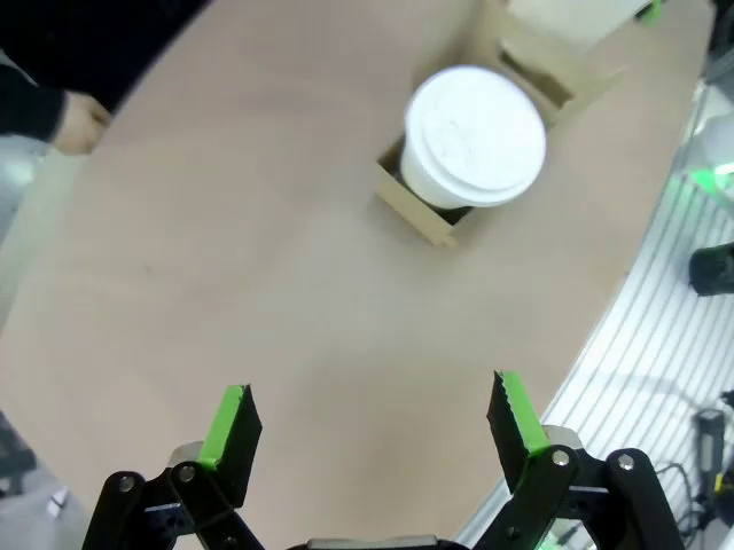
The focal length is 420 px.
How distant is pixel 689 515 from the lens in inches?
19.85

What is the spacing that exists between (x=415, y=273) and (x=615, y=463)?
32.7 cm

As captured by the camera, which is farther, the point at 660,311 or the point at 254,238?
the point at 660,311

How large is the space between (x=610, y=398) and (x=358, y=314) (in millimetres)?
420

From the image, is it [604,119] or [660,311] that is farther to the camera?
[660,311]

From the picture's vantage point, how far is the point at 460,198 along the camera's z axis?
251 mm

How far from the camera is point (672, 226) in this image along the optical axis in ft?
1.811

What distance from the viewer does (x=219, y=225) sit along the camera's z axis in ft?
1.372

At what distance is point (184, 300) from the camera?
0.414 m

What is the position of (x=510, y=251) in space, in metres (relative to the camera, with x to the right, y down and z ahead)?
(0.149, -0.031, 0.413)

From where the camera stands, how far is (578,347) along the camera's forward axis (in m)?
0.406

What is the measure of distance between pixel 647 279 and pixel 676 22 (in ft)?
1.416

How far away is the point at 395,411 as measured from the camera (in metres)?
0.403

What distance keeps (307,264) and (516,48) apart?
278 millimetres

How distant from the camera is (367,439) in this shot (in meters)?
0.401

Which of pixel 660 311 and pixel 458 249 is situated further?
pixel 660 311

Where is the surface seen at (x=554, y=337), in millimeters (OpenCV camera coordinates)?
(199, 60, 407)

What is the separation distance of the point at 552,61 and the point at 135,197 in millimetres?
435

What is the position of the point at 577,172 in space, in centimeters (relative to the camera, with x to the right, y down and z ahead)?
(23.8, -12.3, 41.8)

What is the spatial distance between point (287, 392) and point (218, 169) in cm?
24.9

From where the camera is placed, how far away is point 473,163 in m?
0.237
